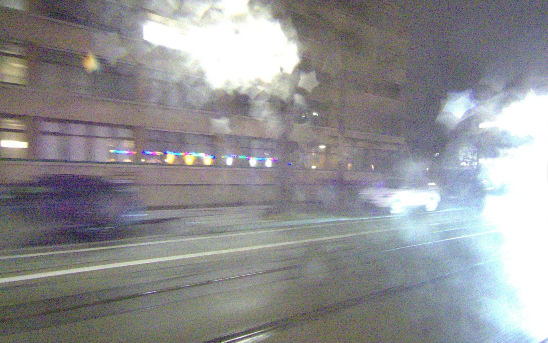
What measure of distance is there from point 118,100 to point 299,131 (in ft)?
49.5

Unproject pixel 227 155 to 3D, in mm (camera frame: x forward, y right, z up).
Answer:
(23618, -4104, 1425)

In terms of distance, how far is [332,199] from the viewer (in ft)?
55.2

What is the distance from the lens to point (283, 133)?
1017 cm

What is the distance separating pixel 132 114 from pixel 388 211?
57.1 ft

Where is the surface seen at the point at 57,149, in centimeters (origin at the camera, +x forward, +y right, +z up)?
(1774, -1381, 143)

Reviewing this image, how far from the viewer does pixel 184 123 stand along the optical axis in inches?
836

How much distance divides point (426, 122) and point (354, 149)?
15.6 meters

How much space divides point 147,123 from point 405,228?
59.4 ft

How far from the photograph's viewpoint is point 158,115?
20.3m

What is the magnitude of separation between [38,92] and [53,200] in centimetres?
1493

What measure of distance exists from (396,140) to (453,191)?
62.7 feet

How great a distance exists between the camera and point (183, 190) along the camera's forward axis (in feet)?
40.9

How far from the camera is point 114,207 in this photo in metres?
6.98

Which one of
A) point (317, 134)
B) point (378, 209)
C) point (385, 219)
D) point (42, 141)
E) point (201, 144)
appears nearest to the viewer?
point (385, 219)

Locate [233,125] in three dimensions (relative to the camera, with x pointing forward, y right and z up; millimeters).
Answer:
(23312, -3518, 3872)

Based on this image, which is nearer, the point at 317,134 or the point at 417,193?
the point at 417,193

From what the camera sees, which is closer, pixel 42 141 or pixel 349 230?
pixel 349 230

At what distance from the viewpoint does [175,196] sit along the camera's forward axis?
40.2 feet

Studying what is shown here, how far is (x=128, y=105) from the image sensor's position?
63.4 feet

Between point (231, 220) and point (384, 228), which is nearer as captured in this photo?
point (384, 228)

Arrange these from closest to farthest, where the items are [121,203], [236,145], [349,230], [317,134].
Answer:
[121,203] → [349,230] → [236,145] → [317,134]

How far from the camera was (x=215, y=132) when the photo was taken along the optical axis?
22.5m
